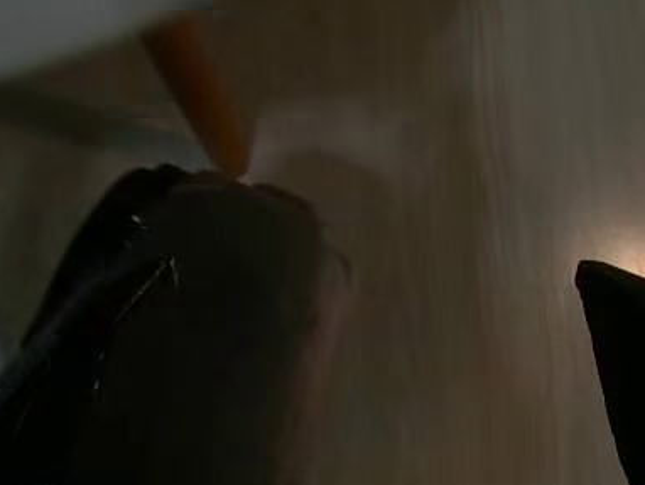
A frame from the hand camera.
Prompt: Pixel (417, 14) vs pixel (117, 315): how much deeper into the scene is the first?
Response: Roughly 40.7 cm.

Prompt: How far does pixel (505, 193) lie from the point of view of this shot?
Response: 49.3 cm or so.

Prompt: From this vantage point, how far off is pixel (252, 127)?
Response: Close to 45.3 cm.

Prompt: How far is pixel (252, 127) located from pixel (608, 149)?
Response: ~27.3 cm

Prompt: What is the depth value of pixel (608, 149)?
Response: 51.9 cm or so.

